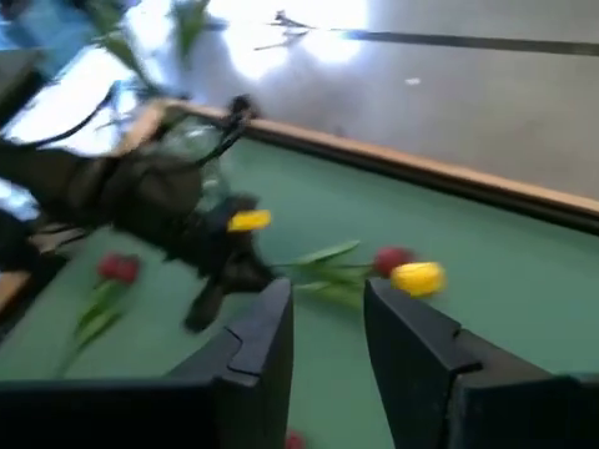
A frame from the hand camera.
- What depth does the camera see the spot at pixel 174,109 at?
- Approximately 32.4 in.
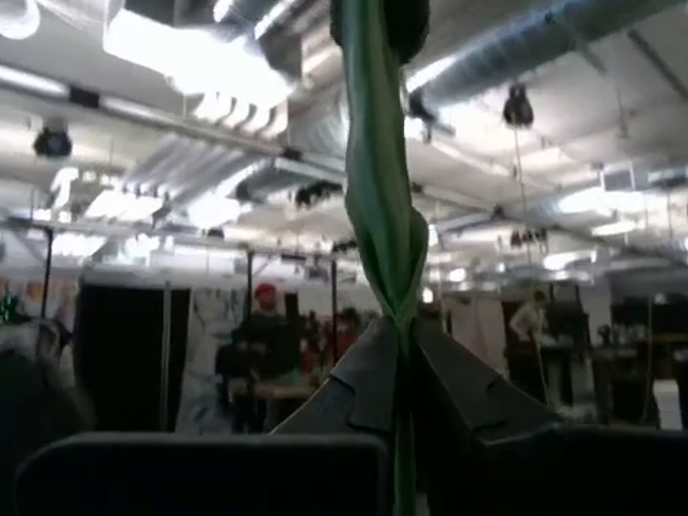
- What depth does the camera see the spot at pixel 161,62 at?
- Approximately 111.3 in.
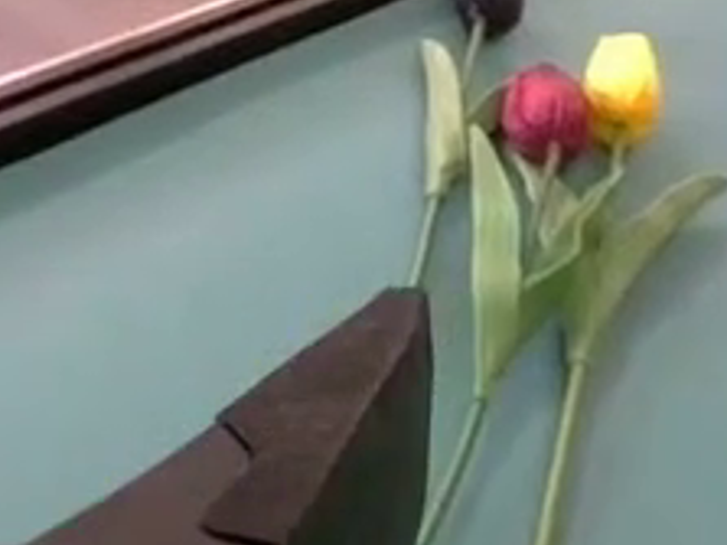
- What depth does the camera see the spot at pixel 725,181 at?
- Approximately 15.8 in.
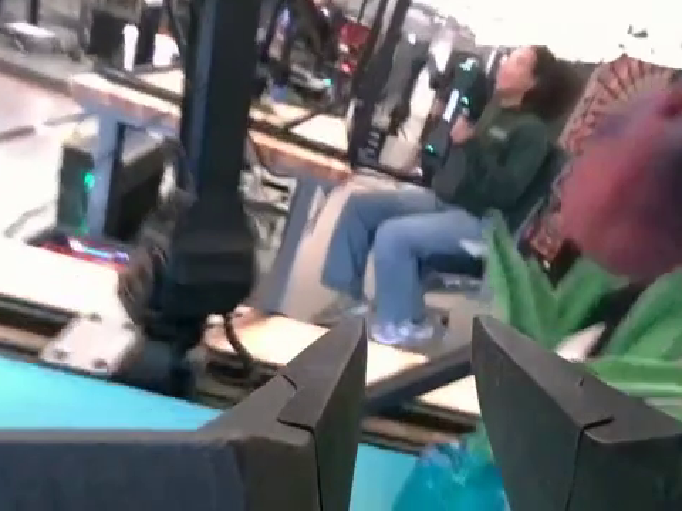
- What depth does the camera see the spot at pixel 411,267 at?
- Approximately 69.5 in.
